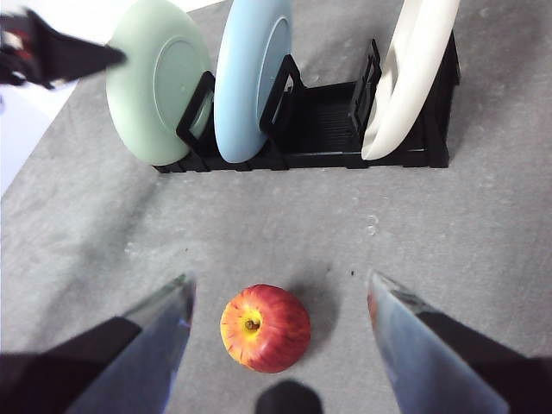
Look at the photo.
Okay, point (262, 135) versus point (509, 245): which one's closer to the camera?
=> Point (509, 245).
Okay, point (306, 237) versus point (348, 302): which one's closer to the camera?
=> Point (348, 302).
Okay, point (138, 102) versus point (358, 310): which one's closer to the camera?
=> Point (358, 310).
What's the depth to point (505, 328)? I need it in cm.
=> Around 28.6 centimetres.
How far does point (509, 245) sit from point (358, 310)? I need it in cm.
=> Around 13.4 centimetres.
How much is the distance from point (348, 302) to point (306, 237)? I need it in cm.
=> Around 8.4 centimetres.
